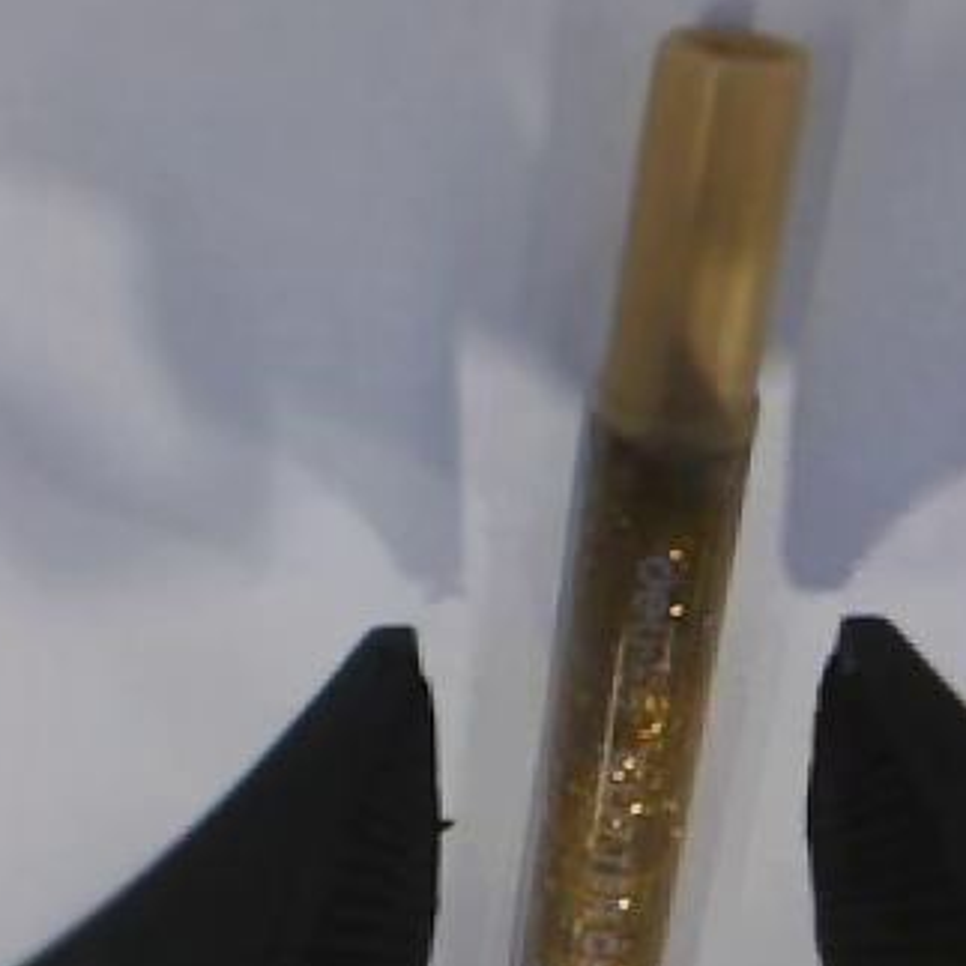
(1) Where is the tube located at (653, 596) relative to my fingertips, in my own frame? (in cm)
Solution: right: 0.3 centimeters, up: 0.3 centimeters, forward: 0.6 centimeters
